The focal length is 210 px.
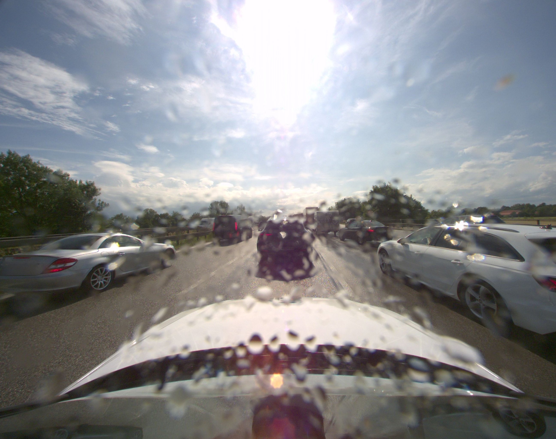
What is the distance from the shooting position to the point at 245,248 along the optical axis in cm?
1137

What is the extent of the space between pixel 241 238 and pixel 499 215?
48.6ft

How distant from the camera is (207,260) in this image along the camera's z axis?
8.18 metres

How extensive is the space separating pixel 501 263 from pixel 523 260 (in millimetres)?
206

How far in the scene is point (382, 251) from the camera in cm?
593

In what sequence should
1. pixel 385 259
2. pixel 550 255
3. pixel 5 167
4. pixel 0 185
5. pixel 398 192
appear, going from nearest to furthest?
pixel 550 255 → pixel 385 259 → pixel 0 185 → pixel 5 167 → pixel 398 192

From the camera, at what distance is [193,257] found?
28.8 feet

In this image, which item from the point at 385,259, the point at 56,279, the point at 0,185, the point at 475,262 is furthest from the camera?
the point at 0,185

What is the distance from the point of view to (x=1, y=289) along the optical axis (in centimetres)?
352

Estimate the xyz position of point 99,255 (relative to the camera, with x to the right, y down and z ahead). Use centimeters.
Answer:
(-407, 82, 463)

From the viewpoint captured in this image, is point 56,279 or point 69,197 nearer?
point 56,279

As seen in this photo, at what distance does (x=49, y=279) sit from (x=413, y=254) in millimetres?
7043

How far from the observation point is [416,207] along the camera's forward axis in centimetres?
4130

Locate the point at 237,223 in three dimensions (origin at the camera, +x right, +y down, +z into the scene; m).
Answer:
(-3.06, 0.32, 14.22)

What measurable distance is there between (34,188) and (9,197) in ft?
12.2

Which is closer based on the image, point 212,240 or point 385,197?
point 212,240

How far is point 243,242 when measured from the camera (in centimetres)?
1471

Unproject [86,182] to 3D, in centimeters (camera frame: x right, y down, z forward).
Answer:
(-3119, -562, 3322)

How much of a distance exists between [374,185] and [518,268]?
4666 cm

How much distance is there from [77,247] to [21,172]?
30630 millimetres

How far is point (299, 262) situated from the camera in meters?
6.30

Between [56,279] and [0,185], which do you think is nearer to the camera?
[56,279]

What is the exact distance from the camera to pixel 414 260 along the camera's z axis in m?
4.44
